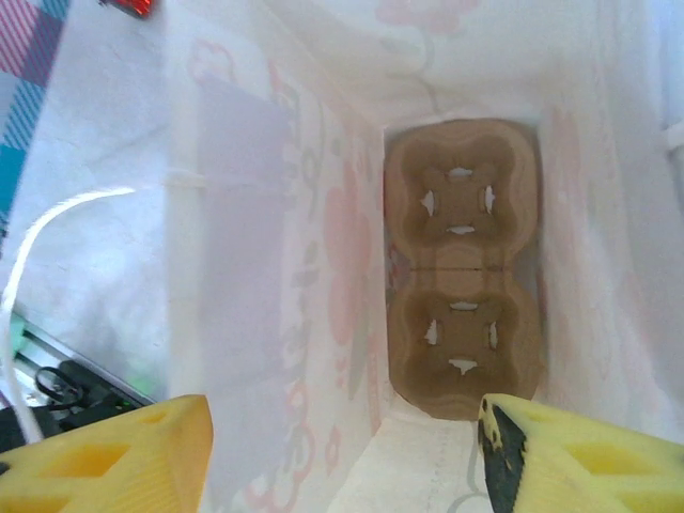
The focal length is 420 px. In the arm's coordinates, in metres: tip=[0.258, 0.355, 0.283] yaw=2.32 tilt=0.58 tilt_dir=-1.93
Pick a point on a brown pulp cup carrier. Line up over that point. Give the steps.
Brown pulp cup carrier: at (464, 333)
Going straight down, the gripper lands at: (432, 316)
Gap right in the picture ≈ 0.025 m
Gap up in the picture ≈ -0.013 m
Picture right, in the arm's axes = (cos(yaw), sin(yaw)) = (cos(2.32), sin(2.32)) = (-0.681, 0.732)
Picture up, in the arm's axes = (-sin(yaw), cos(yaw)) = (-0.732, -0.681)
Move = gap right × picture right + gap up × picture up = 0.025 × (-0.681, 0.732) + (-0.013) × (-0.732, -0.681) = (-0.008, 0.027) m
New position = tip + move = (0.258, 0.355) + (-0.008, 0.027) = (0.250, 0.382) m
Length of the move = √((-0.008)² + 0.027²) = 0.028 m
Lined up already (within 0.02 m)? 0.028 ≥ 0.02, so no
